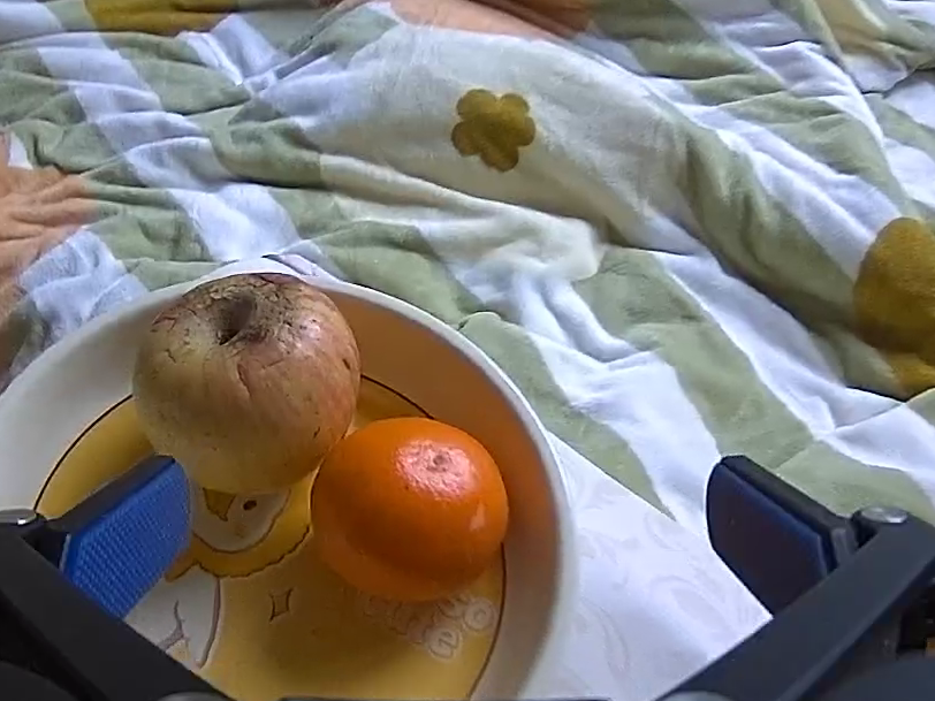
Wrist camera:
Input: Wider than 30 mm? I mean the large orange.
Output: yes
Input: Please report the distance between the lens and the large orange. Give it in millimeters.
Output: 230 mm
